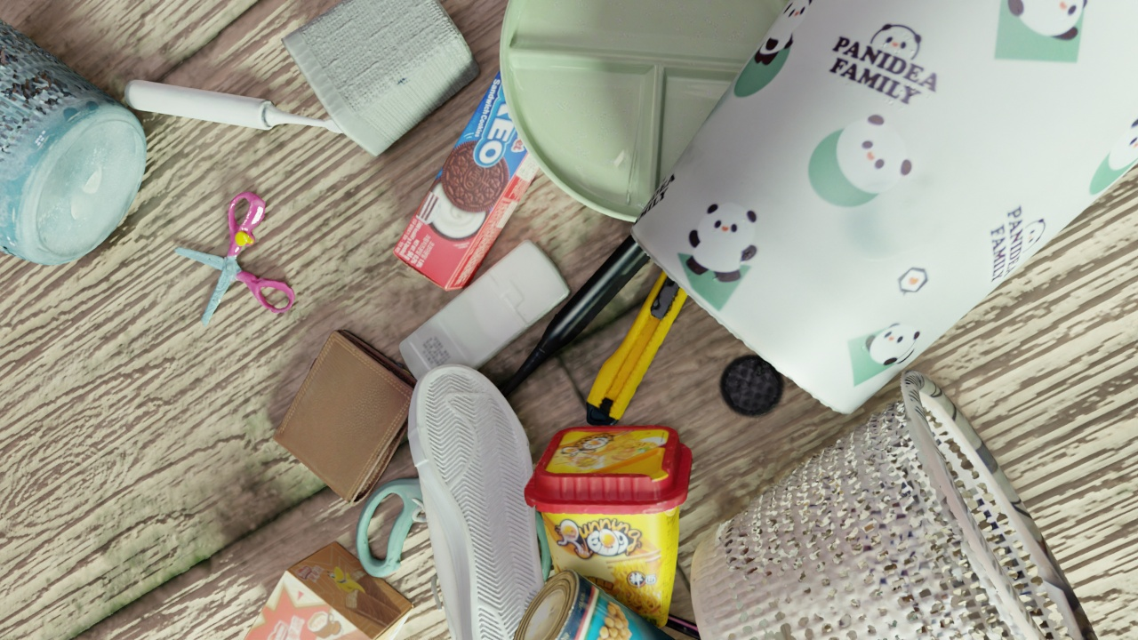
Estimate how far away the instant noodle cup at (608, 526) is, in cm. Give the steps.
Edges: (658, 425), (659, 627)
Actual size across the view ~ 15.1 cm
Size in pixels = sqrt((659 - 658)**2 + (627 - 425)**2) = 202 px
Focal length ~ 820 px
Distance from the camera = focal length * actual size / size in pixels = 820 * 15.1 / 202 = 61.3 cm
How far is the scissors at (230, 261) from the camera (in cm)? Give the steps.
Edges: (241, 192), (280, 313)
Actual size across the view ~ 11.3 cm
Size in pixels = sqrt((280 - 241)**2 + (313 - 192)**2) = 127 px
Distance from the camera = focal length * actual size / size in pixels = 820 * 11.3 / 127 = 73.0 cm
